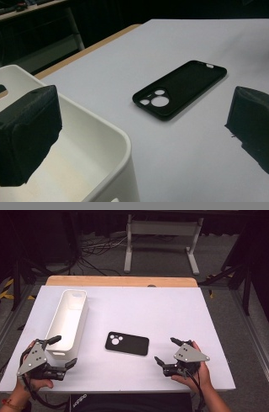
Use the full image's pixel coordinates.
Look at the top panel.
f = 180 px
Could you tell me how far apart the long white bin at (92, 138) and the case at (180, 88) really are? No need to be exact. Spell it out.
twenty centimetres
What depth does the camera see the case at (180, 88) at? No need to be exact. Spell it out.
thirty-two centimetres
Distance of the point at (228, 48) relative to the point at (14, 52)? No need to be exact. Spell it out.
one hundred ninety-six centimetres
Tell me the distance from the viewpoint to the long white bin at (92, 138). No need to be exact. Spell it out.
seventeen centimetres
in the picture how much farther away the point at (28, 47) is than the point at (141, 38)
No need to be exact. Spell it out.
one hundred twenty-nine centimetres
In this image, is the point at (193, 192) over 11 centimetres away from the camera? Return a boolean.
true
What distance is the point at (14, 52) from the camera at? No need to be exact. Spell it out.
one hundred seventy-five centimetres
